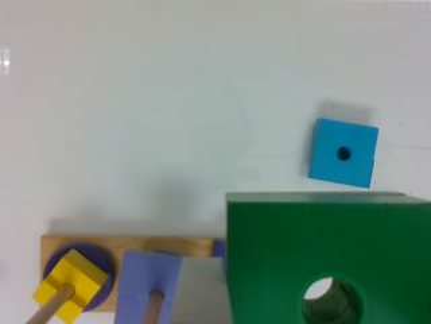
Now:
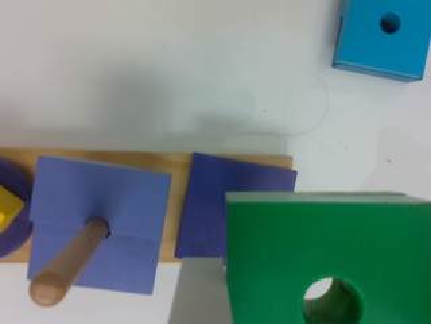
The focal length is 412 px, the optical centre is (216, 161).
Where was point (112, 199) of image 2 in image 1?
[166, 278]
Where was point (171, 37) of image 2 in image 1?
[200, 160]
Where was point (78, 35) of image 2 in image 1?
[140, 160]
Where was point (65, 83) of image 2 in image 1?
[131, 191]
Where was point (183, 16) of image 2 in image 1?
[208, 146]
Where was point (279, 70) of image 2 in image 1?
[272, 180]
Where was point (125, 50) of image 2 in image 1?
[170, 169]
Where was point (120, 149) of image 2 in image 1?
[166, 234]
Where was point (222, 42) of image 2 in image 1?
[234, 162]
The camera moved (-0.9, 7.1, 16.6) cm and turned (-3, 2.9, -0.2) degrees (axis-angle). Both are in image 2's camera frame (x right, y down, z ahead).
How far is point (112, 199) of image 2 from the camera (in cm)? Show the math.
In image 1: (166, 278)
Lens distortion: small
With the camera's turn undone = (166, 278) rotated by (3, -2.9, 0.2) degrees = (145, 256)
Disparity in y = 256 - 199 = 57 px
Pixels from centre = 256 - 161 = 95 px
Depth = (focal length · move down - pixels from centre · move ahead) / disparity = (412 · 7.1 - 95 · 16.6) / 57 = (2925.2 - 1577) / 57 = 1348.2 / 57 = 23.7 cm
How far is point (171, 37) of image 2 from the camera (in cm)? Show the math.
In image 1: (200, 160)
Lens distortion: small
With the camera's turn undone = (200, 160) rotated by (3, -2.9, 0.2) degrees = (179, 138)
Disparity in y = 138 - 37 = 101 px
Pixels from centre = 138 - 161 = -23 px
Depth = (focal length · move down - pixels from centre · move ahead) / disparity = (412 · 7.1 - (-23) · 16.6) / 101 = (2925.2 - (-381.8)) / 101 = 3307 / 101 = 32.7 cm
